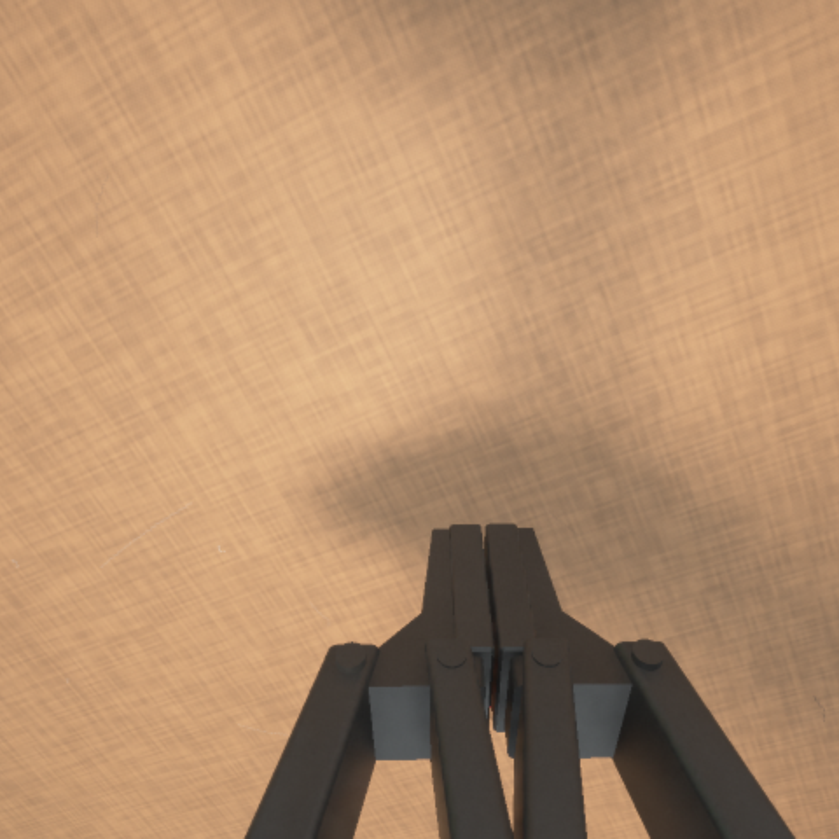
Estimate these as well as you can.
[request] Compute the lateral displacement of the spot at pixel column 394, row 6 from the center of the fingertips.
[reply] 0.016 m to the left
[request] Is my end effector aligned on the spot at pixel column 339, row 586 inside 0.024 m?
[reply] no
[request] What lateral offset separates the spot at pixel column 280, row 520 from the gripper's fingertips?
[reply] 0.047 m to the left
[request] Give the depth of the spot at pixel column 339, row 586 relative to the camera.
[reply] 0.166 m
